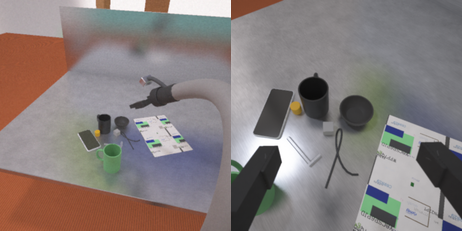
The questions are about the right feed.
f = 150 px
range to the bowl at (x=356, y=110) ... 39.9 centimeters
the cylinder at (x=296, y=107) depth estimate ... 35.8 centimeters
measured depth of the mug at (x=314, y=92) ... 38.3 centimeters
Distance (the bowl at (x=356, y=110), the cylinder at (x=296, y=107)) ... 15.8 centimeters
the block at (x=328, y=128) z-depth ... 34.4 centimeters
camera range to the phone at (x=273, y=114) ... 36.3 centimeters
